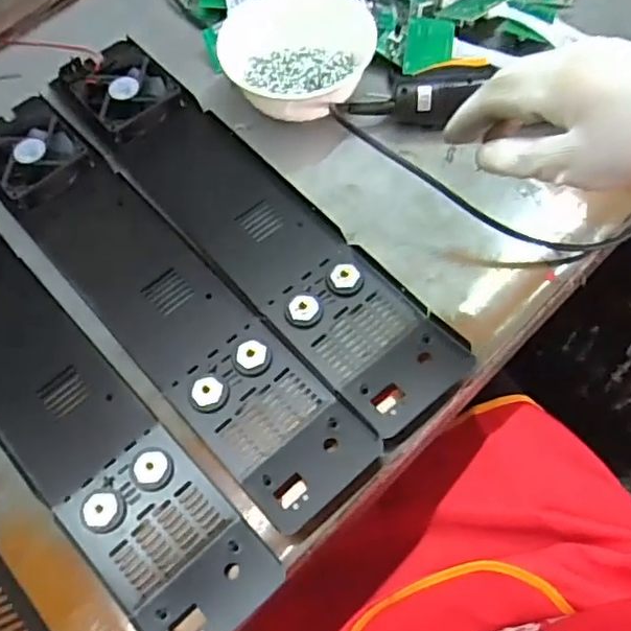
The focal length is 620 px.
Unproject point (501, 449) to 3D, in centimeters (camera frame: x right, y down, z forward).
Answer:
(16.6, 12.0, 54.9)

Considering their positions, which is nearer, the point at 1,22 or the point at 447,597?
the point at 447,597

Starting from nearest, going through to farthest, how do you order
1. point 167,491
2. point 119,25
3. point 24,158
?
point 167,491 < point 24,158 < point 119,25

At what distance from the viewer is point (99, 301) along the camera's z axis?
0.514 meters

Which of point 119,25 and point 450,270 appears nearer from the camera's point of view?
point 450,270

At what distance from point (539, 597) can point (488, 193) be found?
0.335 m

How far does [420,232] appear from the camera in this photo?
1.821 ft

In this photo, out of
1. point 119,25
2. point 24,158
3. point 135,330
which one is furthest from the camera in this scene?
point 119,25

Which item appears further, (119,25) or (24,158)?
(119,25)

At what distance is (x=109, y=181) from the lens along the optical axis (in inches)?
22.60

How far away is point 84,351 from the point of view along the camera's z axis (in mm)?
490

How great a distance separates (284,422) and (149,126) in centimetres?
32.8

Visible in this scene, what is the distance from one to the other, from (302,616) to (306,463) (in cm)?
17.6

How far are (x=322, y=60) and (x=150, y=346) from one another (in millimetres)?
336

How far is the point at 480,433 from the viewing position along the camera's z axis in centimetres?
56.6

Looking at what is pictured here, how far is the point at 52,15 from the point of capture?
2.346 ft

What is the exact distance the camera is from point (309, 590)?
20.80 inches

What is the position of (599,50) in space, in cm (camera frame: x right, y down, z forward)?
(14.0, -13.0, 31.5)

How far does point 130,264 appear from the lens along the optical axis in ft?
1.747

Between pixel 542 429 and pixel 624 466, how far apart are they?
701 millimetres

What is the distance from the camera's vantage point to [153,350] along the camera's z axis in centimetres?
49.0

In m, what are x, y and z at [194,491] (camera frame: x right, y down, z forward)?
(-0.086, 0.126, 0.436)

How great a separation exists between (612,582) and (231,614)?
289 millimetres
